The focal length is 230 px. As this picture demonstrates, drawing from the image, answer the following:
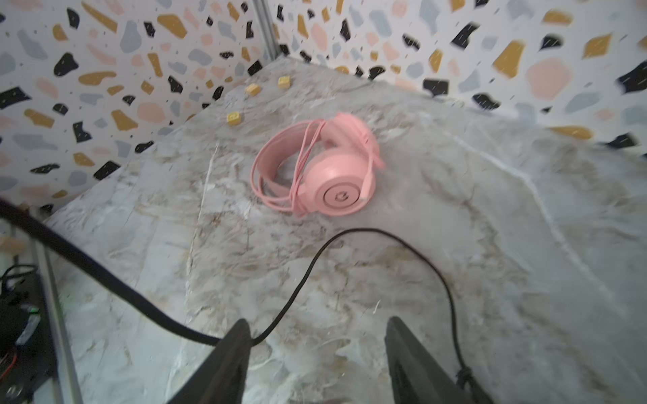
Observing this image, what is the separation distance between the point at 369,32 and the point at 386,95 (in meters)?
0.141

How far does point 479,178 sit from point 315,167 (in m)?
0.260

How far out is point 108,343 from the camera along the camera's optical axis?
308 millimetres

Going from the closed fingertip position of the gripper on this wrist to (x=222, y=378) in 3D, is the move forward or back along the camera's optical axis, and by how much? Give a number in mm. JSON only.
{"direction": "back", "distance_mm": 26}

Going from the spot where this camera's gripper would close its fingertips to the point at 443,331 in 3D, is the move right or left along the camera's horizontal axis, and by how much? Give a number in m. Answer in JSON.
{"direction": "right", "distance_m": 0.139}

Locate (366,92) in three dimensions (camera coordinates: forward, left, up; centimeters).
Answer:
(53.2, -11.2, 23.7)

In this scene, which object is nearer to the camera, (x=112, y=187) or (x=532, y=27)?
(x=532, y=27)

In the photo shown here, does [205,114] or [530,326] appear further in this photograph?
[205,114]

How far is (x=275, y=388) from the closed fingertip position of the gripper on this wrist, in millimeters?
216

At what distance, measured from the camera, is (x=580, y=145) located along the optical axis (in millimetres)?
356

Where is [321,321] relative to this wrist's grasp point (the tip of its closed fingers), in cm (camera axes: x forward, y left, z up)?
(18.4, -0.5, -8.9)

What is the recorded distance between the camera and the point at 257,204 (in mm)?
399

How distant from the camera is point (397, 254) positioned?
308 mm

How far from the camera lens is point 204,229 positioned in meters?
0.389

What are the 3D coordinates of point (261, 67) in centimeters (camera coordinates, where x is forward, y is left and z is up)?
(76.5, 19.2, 41.9)

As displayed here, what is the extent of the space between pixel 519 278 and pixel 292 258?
11.11 inches

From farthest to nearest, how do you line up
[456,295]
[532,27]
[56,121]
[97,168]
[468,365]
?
1. [97,168]
2. [56,121]
3. [532,27]
4. [456,295]
5. [468,365]

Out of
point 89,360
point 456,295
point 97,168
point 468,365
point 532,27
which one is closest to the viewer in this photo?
point 468,365

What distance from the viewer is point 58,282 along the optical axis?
380 millimetres

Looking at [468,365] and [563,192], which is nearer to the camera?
[468,365]

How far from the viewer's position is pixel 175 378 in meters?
0.271

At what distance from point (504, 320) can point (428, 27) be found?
472mm

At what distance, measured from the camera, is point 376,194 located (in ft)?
1.204

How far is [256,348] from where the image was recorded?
0.274 metres

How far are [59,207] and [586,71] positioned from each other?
3.470ft

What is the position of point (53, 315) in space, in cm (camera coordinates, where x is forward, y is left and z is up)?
(34.5, 40.4, -16.5)

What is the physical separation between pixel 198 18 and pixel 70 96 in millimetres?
335
